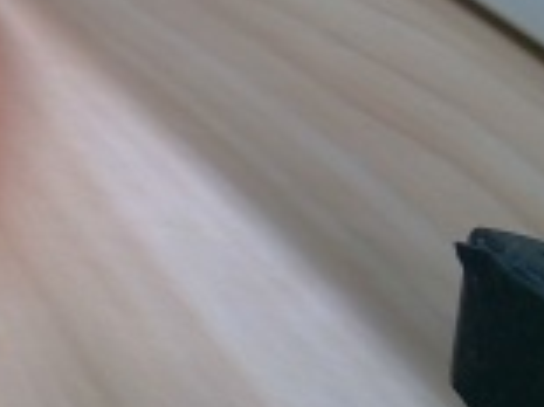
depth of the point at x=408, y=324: 158 millimetres.
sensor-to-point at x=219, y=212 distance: 168 millimetres.
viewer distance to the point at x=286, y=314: 156 millimetres.
